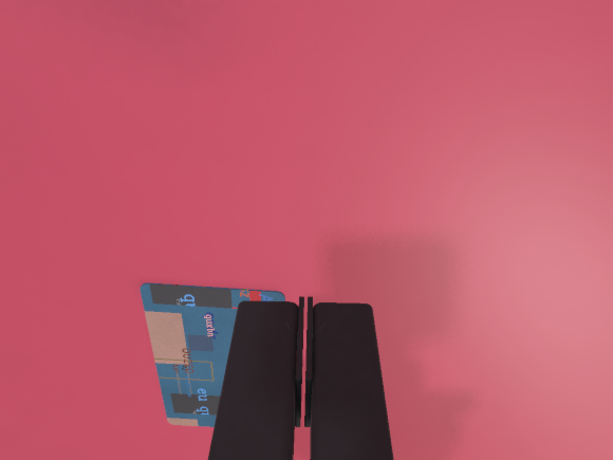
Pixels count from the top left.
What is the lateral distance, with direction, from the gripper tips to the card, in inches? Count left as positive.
+1.9
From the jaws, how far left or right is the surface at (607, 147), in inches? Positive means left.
-3.5
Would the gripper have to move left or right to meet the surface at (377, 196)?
right
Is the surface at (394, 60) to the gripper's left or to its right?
right
